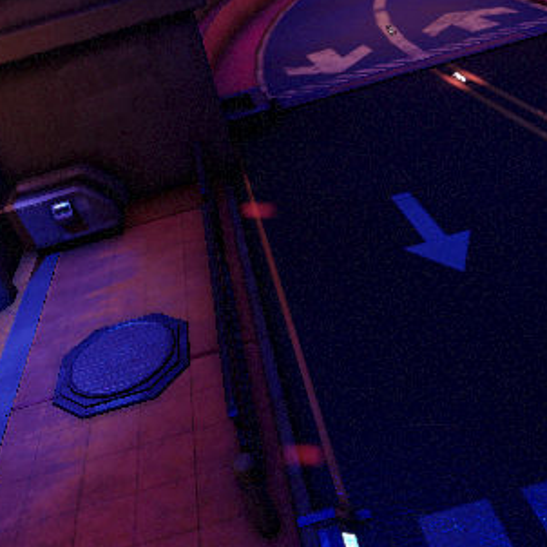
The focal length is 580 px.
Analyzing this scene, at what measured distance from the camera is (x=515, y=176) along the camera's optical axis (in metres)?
10.8

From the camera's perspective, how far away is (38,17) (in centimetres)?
1164

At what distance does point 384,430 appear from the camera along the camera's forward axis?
6.61m

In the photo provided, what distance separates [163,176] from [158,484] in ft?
28.0

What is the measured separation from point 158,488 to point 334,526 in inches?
83.1

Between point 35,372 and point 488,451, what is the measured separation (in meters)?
6.62

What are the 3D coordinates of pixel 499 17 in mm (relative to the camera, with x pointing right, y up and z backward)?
(7522, 8446, -19957)

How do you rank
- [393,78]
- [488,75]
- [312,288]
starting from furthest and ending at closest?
[393,78]
[488,75]
[312,288]

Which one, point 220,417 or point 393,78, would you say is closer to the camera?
point 220,417

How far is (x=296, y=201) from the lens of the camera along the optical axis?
12.1m

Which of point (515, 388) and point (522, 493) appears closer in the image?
point (522, 493)

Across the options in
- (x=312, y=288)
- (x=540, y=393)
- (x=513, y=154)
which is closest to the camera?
(x=540, y=393)

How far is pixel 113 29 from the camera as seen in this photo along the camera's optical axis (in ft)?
38.2

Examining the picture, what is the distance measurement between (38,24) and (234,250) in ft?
19.1

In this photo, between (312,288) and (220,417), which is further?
(312,288)

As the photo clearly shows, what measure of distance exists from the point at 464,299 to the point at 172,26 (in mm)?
8074

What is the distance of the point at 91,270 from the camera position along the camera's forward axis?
37.0 feet

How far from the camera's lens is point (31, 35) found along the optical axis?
37.7ft

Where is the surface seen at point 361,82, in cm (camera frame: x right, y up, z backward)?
(258, 551, -1740)

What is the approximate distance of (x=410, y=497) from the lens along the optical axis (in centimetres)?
581

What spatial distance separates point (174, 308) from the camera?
945 centimetres

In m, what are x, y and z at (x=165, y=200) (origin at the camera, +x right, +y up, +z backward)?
(-2.43, 1.60, -13.28)

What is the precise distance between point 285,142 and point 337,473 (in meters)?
10.4
